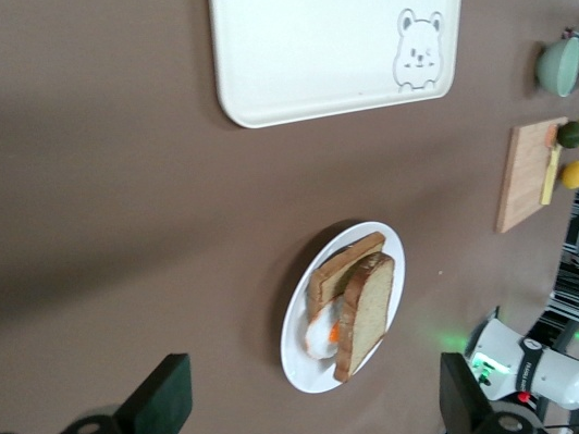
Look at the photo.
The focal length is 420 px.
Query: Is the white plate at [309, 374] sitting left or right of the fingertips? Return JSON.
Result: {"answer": "left"}
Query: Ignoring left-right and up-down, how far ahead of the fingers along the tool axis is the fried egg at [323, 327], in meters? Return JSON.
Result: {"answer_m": 0.316}
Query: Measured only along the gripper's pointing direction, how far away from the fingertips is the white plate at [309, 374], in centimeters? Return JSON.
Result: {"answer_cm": 33.3}
